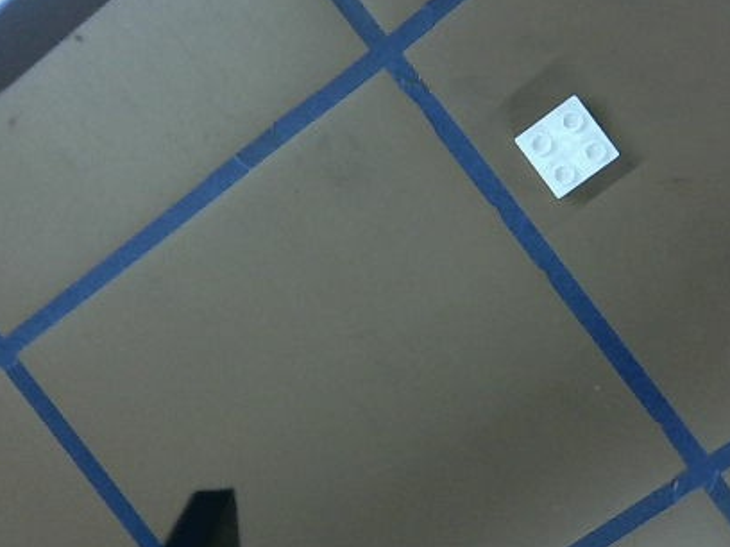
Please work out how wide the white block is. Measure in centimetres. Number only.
3.0
